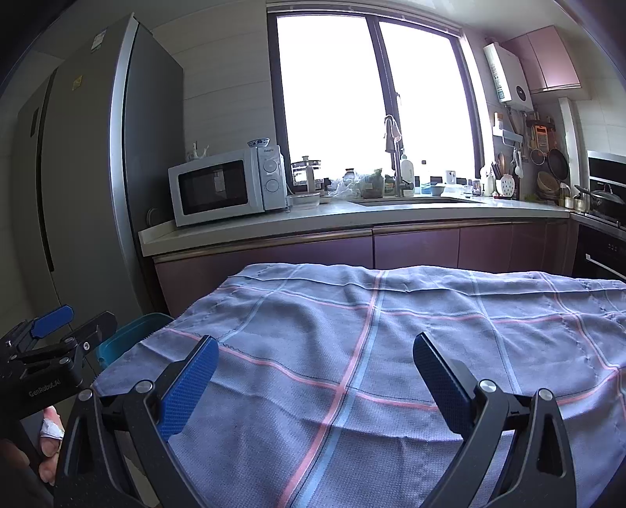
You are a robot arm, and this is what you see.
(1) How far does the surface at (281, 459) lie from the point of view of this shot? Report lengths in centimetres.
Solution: 13.3 centimetres
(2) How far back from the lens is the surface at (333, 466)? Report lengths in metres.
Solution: 0.129 metres
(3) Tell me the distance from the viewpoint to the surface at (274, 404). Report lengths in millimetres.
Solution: 186 millimetres
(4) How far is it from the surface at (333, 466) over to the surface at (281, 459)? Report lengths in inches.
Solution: 1.5 inches
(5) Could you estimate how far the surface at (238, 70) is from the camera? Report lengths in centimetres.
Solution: 92.0 centimetres
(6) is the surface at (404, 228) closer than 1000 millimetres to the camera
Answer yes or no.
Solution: Yes
